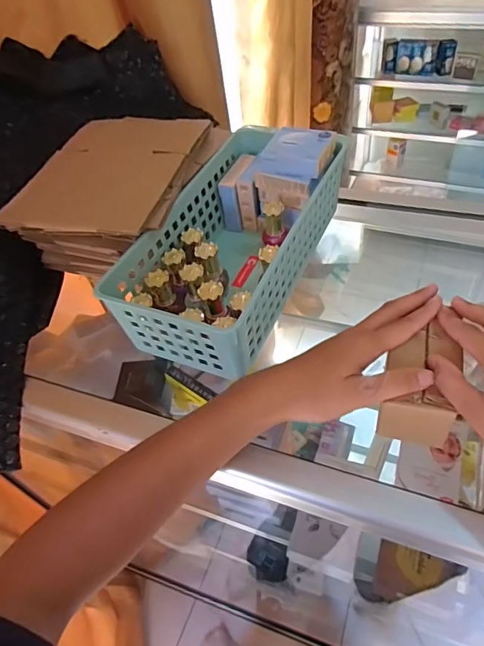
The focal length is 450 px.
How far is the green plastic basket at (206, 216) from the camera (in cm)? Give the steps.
Edge pixels: (273, 131), (150, 355)
Real span ~ 25.8 cm
Apparent span = sqrt((273 - 150)**2 + (355 - 131)**2) = 256 px
Depth = focal length * real span / apparent span = 450 * 25.8 / 256 = 45.4 cm
